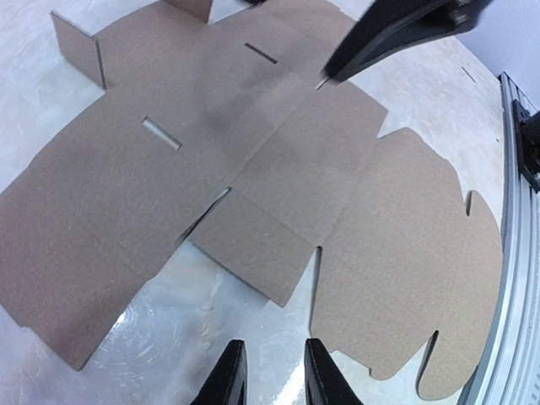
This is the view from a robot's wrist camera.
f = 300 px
**Question:** In the left-right direction, how far is the cardboard at x=79, y=46 from the fingers? Answer in a sentence.
**Answer:** The left/right gap between the gripper fingers and the cardboard at x=79, y=46 measures 12 cm to the left.

**Question:** vertical offset, wrist-cam image, gripper line to the cardboard at x=79, y=46
Answer in a sentence.
**Answer:** The up/down move of the end effector in its own frame that lines it up with the cardboard at x=79, y=46 is 11 cm up.

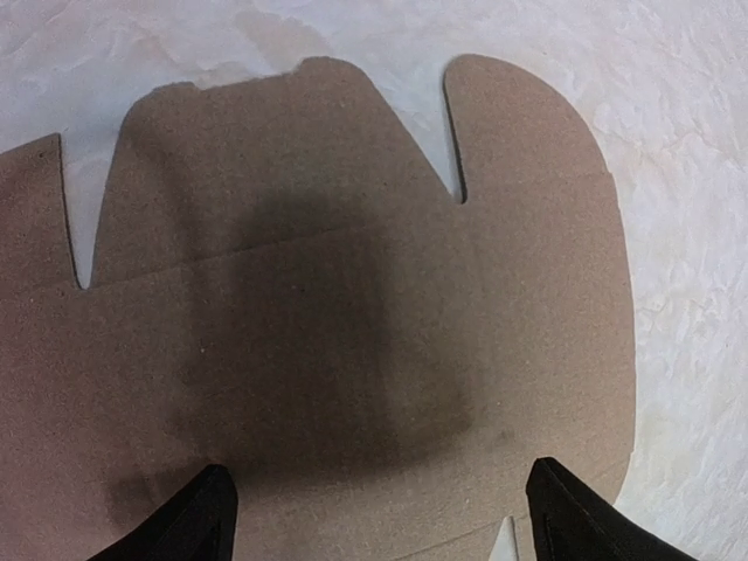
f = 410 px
**Question:** In the left-right direction, how far is the cardboard at x=299, y=320 from the fingers? Answer in a sentence.
**Answer:** The left/right gap between the gripper fingers and the cardboard at x=299, y=320 measures 2 cm to the left.

**Question:** vertical offset, wrist-cam image, gripper line to the cardboard at x=299, y=320
Answer in a sentence.
**Answer:** The up/down move of the end effector in its own frame that lines it up with the cardboard at x=299, y=320 is 3 cm up.

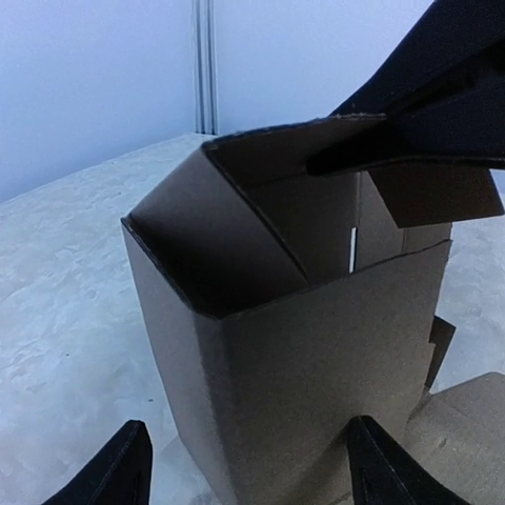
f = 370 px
**Question:** vertical offset, wrist-cam image, gripper line to the box at x=285, y=337
Answer in a sentence.
**Answer:** The up/down move of the end effector in its own frame that lines it up with the box at x=285, y=337 is 4 cm up.

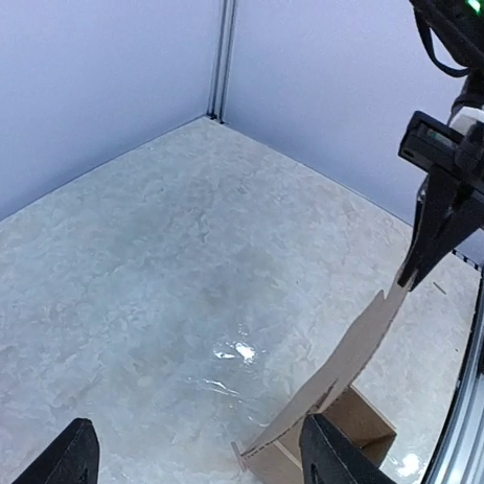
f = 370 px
**Question:** vertical offset, wrist-cam image, gripper line to the cardboard at x=272, y=457
Answer in a sentence.
**Answer:** The up/down move of the end effector in its own frame that lines it up with the cardboard at x=272, y=457 is 20 cm down.

